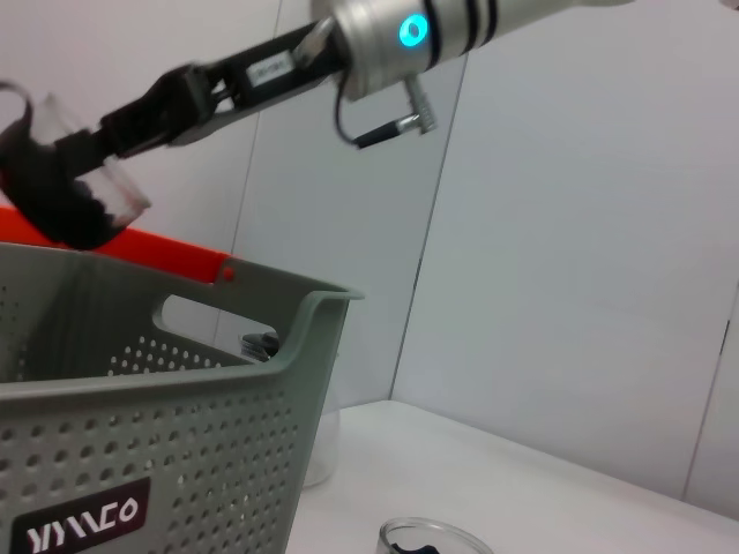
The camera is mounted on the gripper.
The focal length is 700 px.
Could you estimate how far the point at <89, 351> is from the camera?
roughly 0.511 m
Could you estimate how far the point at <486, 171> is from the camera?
roughly 0.988 m
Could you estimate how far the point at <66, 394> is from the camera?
roughly 0.233 m
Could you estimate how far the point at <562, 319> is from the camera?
roughly 0.925 m
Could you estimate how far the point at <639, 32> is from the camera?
roughly 0.909 m
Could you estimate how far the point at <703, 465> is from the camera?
roughly 0.839 m
